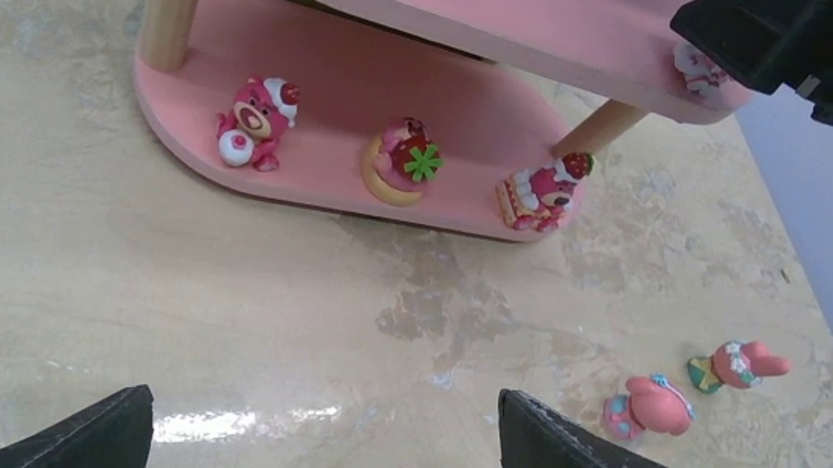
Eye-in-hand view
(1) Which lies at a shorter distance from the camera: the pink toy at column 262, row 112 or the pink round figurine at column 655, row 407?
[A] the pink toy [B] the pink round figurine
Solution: [A] the pink toy
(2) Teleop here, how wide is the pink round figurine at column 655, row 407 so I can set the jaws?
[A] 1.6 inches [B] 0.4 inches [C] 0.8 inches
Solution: [A] 1.6 inches
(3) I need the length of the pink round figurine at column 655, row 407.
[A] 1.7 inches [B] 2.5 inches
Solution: [B] 2.5 inches
